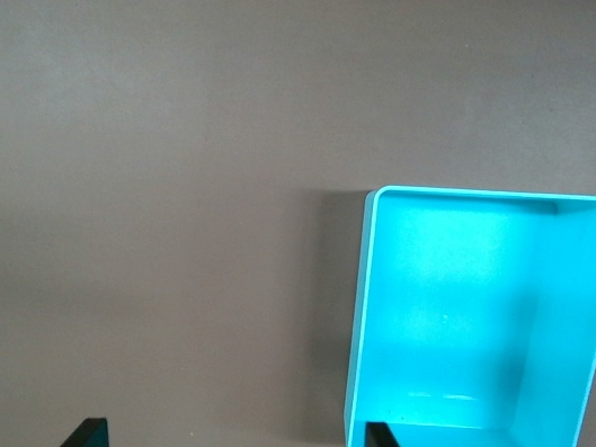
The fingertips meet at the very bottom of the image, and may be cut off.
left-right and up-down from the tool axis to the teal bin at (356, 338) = Right 106 mm, down 46 mm
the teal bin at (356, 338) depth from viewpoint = 466 mm
